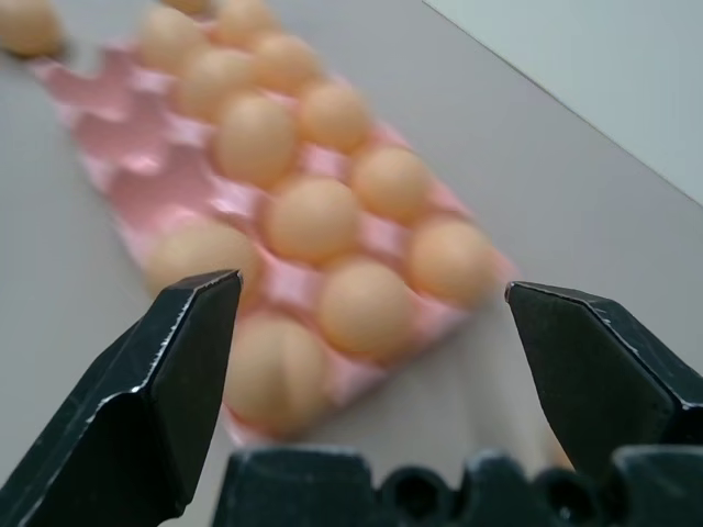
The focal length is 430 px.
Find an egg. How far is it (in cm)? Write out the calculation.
Position in the image: (365, 304)
Edges: (357, 359), (374, 261)
Apparent size = √((374 − 357)² + (359 − 261)²) = 99 px
Actual size ≈ 3.9 cm
Distance = focal length × actual size ÷ apparent size = 430 × 3.9 ÷ 99 = 16.9 cm
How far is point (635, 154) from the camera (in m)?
0.285
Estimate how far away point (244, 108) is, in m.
0.198
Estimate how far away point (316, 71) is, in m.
0.236
